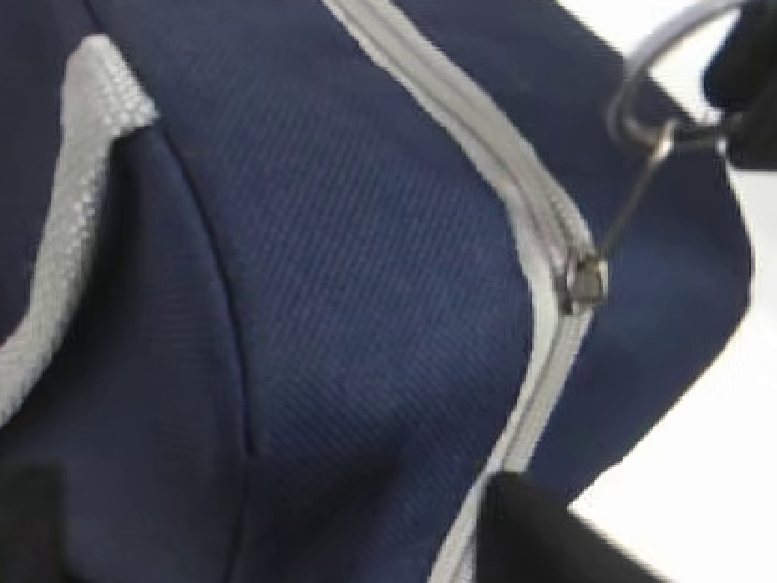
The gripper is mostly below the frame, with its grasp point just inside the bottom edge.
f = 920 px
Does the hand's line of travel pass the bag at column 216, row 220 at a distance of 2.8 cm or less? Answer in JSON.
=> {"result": false}
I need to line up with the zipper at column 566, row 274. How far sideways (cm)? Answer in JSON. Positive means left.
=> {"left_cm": -4.5}
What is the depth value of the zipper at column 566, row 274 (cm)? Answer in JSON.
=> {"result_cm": 14.7}
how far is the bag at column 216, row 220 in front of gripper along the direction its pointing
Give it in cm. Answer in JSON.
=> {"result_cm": 2.9}
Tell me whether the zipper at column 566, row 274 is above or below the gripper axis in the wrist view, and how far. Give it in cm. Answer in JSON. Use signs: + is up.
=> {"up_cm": 3.0}
